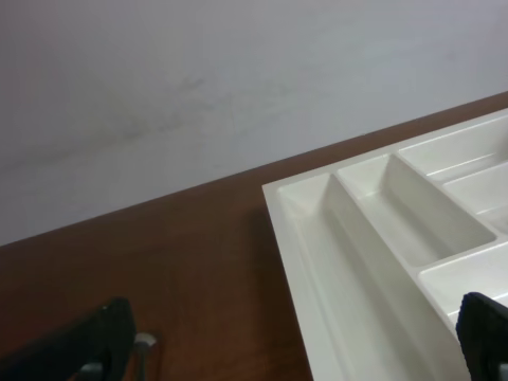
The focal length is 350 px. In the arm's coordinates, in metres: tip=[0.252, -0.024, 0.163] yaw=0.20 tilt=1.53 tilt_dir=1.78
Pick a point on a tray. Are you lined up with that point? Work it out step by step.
Tray: pixel (382, 213)
Spot straight below the gripper: below the image
Error right in the image ~ 0.065 m
Error up in the image ~ 0.287 m
Image right, in the arm's axes = (cos(yaw), sin(yaw)) = (cos(0.20), sin(0.20)) = (0.980, 0.199)
Image up, in the arm's axes = (-sin(yaw), cos(yaw)) = (-0.199, 0.980)
Move = error right * image right + error up * image up = 0.065 * (0.980, 0.199) + 0.287 * (-0.199, 0.980) = (0.007, 0.294) m
New position = tip + move = (0.252, -0.024) + (0.007, 0.294) = (0.259, 0.270) m
Distance to move = sqrt(0.007**2 + 0.294**2) = 0.294 m
Lined up (within 0.02 m)? 0.294 >= 0.02, so no
